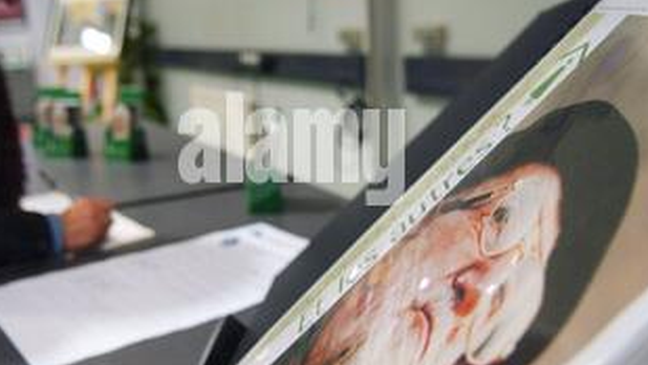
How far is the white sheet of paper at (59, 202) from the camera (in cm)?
101.9
